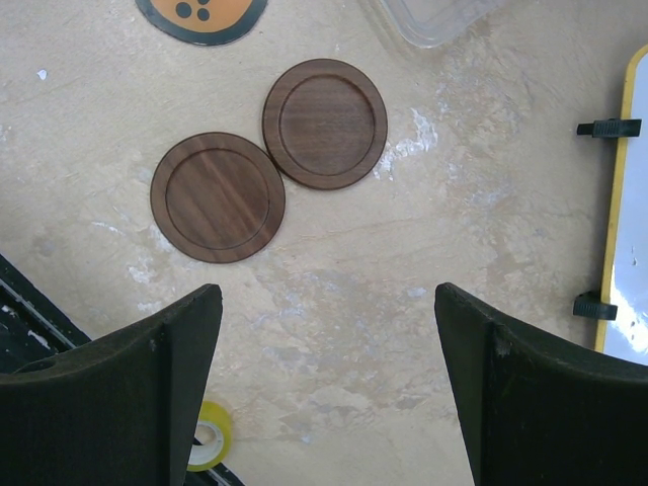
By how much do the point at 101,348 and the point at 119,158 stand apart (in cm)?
21.2

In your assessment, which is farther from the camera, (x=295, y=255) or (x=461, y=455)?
(x=461, y=455)

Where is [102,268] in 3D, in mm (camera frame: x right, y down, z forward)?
(-156, 14, 270)

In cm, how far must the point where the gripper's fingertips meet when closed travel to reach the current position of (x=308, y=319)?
16.4

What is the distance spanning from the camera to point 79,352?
0.279 ft

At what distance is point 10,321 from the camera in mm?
261

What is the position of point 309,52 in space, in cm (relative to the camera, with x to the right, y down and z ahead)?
(-1.5, -13.6, 27.5)

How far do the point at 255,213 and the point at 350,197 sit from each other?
2.81 inches

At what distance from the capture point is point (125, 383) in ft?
0.264

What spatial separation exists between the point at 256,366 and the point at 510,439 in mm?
243

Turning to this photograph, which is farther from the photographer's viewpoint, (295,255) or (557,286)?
(557,286)

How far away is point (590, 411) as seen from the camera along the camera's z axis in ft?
0.198

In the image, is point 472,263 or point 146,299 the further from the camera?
point 472,263

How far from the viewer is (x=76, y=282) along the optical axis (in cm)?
26.8

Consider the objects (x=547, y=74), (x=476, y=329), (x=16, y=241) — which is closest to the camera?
(x=476, y=329)

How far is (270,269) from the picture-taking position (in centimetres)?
29.5

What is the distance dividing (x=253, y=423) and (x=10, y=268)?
0.666ft

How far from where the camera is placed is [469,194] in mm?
318

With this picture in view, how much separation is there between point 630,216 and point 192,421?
354mm

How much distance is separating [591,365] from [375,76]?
26.0 centimetres

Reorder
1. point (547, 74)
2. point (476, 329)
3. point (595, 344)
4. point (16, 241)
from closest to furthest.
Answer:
1. point (476, 329)
2. point (16, 241)
3. point (547, 74)
4. point (595, 344)

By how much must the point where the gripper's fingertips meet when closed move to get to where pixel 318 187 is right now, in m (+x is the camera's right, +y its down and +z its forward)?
(-0.008, -0.059, 0.136)

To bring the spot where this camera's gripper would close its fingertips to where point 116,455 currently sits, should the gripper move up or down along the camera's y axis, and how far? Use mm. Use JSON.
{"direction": "down", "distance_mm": 25}

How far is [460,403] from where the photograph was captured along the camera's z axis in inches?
4.83

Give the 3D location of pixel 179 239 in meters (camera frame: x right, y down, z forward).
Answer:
(-0.104, -0.006, 0.272)

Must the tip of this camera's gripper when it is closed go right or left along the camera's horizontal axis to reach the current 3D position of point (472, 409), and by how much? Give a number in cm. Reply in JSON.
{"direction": "right", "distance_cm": 4.1}

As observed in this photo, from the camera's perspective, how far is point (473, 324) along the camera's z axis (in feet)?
0.360
